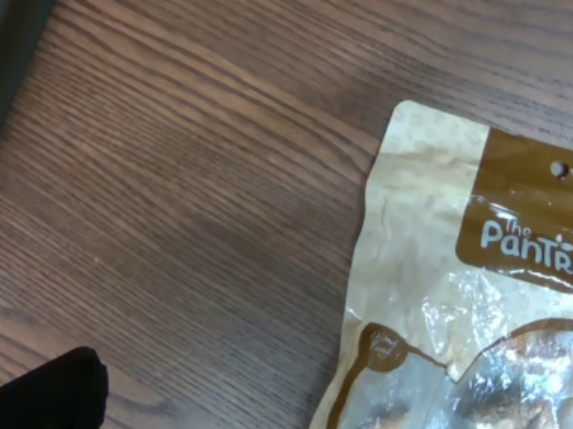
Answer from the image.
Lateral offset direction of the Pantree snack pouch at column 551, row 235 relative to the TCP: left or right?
right

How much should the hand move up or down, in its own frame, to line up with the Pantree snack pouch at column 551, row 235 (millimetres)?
down by 29

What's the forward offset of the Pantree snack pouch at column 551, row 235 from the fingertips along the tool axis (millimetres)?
106

